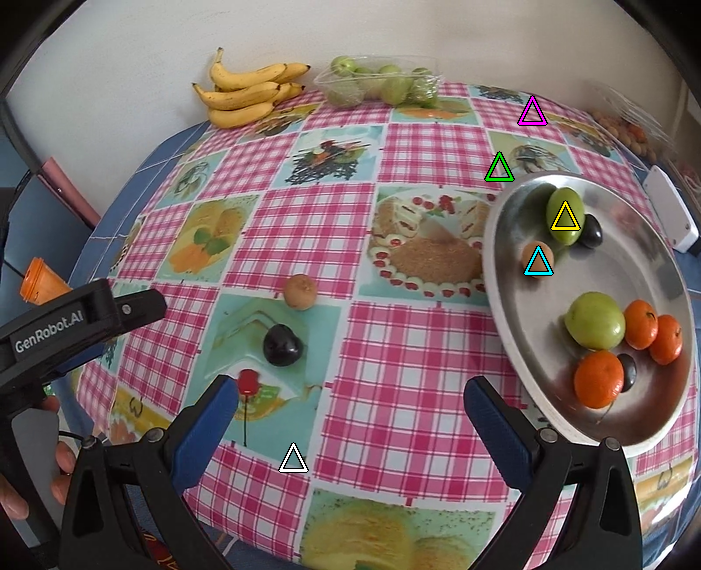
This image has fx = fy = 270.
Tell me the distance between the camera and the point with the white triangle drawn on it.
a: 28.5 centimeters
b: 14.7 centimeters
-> b
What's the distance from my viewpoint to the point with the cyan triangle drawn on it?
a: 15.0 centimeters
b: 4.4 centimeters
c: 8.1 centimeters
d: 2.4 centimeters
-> a
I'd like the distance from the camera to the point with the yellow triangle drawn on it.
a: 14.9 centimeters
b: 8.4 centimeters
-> a
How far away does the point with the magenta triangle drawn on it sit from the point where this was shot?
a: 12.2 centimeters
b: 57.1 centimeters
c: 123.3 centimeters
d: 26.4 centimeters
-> d
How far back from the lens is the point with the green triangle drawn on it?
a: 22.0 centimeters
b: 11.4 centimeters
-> a
